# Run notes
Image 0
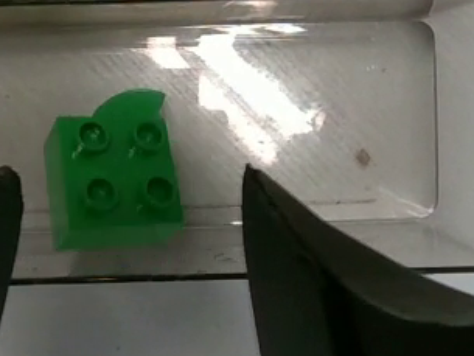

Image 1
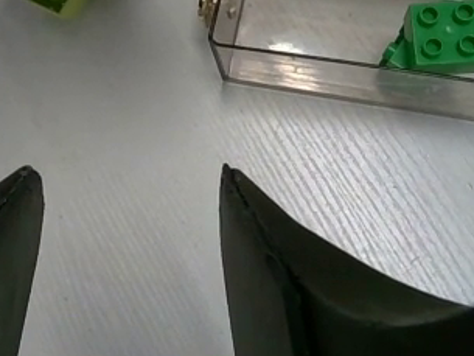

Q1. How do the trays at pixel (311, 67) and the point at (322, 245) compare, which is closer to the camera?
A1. The point at (322, 245) is the nearer one.

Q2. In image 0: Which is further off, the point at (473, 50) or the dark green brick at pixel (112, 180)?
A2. The point at (473, 50) is more distant.

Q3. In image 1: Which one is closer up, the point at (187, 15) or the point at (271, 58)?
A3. the point at (271, 58)

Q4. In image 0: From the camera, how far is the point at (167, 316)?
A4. 23.0 centimeters.

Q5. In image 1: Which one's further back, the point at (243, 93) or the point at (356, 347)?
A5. That's the point at (243, 93).

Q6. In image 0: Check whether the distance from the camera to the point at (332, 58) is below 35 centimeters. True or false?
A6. True.

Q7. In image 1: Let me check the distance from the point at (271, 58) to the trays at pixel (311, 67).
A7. ~2.1 centimeters

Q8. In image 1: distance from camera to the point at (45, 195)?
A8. Roughly 35.3 centimeters.

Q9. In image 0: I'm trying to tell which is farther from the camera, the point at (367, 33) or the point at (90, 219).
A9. Probably the point at (367, 33).

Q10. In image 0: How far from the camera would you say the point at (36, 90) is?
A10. 21.3 centimeters, roughly.

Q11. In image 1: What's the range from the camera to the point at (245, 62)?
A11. Close to 32.1 centimeters.

